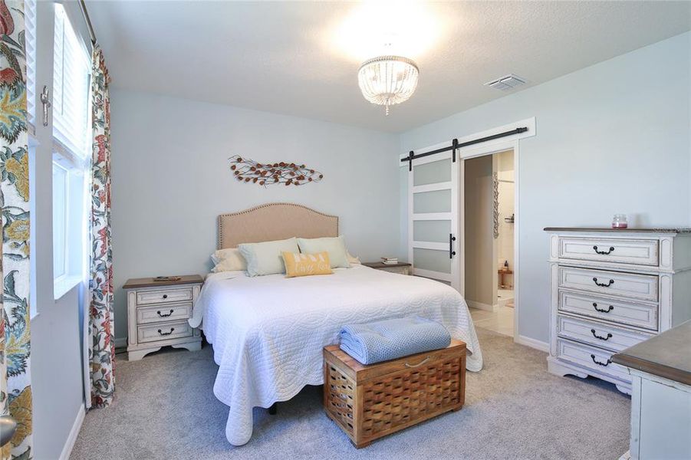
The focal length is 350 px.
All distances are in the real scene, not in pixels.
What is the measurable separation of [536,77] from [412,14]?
5.18ft

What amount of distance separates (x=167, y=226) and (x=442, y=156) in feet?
10.5

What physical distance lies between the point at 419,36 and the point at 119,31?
203 cm

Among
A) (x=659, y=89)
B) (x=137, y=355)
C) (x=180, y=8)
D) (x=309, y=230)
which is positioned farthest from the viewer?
(x=309, y=230)

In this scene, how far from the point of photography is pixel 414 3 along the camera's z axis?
207 centimetres

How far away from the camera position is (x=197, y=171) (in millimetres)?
3709

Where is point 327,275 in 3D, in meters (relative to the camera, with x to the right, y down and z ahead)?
(-0.17, 0.43, 3.32)

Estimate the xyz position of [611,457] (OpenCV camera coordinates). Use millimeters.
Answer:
(1326, 1133, 1758)

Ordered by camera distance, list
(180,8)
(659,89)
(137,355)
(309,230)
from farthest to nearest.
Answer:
1. (309,230)
2. (137,355)
3. (659,89)
4. (180,8)

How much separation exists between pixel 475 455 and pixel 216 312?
1.86m

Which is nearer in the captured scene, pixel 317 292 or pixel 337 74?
pixel 317 292

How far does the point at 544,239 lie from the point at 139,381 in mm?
3583

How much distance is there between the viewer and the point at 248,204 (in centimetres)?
397

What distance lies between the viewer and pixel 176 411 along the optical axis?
220cm

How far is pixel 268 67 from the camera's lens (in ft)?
9.52

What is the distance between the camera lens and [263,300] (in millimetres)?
2307

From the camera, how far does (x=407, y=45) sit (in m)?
2.54

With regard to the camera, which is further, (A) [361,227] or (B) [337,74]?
(A) [361,227]

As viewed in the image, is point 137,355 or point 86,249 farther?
point 137,355

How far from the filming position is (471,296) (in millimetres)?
5082

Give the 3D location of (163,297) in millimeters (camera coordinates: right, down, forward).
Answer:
(-1627, 607, 3158)

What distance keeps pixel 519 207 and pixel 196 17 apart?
3.13 meters

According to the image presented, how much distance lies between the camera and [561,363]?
2.69 metres
